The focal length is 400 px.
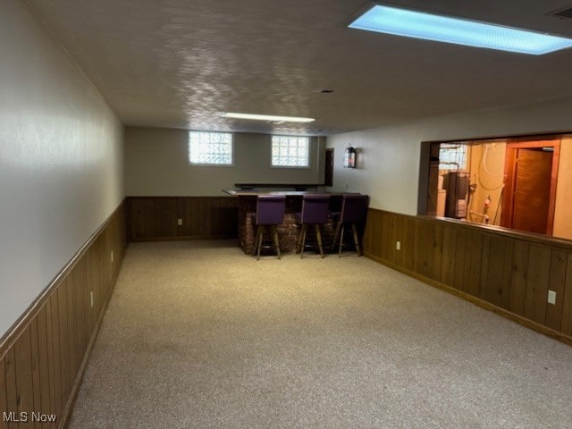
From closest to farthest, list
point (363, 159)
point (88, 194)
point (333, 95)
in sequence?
point (88, 194) < point (333, 95) < point (363, 159)

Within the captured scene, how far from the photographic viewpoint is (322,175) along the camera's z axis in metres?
8.58

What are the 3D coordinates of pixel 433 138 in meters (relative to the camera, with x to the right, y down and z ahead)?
(1.87, -0.97, 5.11)

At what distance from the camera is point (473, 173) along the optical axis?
20.3ft

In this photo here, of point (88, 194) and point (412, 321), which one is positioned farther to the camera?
point (412, 321)

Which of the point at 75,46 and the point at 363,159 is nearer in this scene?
the point at 75,46

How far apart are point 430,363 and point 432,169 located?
10.1ft

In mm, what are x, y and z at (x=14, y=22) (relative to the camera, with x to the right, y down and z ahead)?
(-1035, -732, 1531)

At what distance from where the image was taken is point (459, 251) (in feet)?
15.3

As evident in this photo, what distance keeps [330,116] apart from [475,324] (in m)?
2.96

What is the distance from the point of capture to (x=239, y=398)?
2.47m

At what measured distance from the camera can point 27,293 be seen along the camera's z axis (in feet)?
5.31

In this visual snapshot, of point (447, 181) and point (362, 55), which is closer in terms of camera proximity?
point (362, 55)

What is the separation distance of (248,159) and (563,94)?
5.59m

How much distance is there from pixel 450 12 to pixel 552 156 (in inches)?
192

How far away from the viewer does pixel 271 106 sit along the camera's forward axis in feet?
14.8

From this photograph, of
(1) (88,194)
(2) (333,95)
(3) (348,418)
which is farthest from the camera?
(2) (333,95)

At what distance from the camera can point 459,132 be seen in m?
4.64

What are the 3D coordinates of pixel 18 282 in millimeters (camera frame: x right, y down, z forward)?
(-1014, 259, 1520)

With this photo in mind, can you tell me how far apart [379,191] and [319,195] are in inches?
37.2

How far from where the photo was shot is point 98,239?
353cm

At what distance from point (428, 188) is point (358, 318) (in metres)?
2.41

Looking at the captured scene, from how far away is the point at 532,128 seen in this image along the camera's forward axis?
12.5 ft
